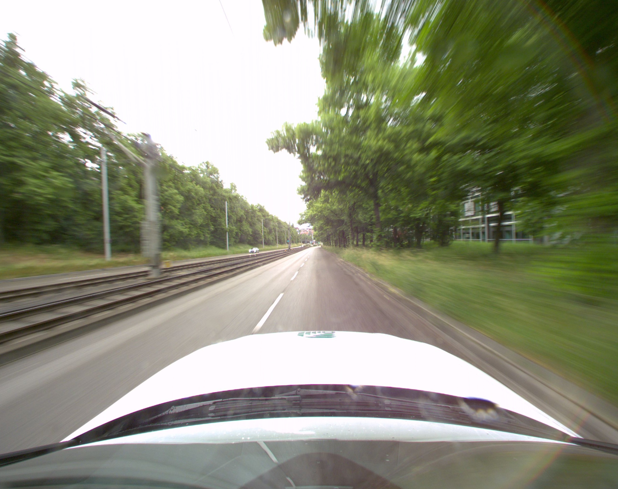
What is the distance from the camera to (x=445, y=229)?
75.5 feet

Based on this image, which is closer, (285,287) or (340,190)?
(285,287)

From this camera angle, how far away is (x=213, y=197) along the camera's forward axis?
49.0m

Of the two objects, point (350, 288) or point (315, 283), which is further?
point (315, 283)

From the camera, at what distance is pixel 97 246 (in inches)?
874

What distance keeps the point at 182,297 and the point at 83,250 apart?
23443mm

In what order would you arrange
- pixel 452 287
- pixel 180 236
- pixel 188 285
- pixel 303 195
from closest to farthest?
pixel 452 287
pixel 188 285
pixel 303 195
pixel 180 236

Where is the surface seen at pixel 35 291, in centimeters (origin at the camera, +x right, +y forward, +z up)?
(-1071, 890, -183)

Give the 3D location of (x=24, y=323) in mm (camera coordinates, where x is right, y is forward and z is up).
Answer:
(-6117, 4901, -1678)

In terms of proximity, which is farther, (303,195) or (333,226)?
(333,226)

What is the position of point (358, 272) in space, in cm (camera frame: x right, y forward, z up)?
(223, 1142, -145)

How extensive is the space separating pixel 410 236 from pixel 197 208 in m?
34.4

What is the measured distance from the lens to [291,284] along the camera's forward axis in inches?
349

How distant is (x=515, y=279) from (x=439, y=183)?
9577 mm

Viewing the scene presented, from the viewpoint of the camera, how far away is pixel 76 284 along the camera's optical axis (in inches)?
415

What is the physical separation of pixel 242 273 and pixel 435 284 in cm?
1041

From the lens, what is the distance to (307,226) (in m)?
31.0

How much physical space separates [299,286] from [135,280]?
28.3 feet

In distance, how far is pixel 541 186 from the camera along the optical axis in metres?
11.8

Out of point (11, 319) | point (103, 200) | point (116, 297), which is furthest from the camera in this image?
point (103, 200)

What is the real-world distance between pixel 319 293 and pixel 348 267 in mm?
7874

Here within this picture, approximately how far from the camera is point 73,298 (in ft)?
23.8

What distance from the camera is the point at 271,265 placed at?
1738cm
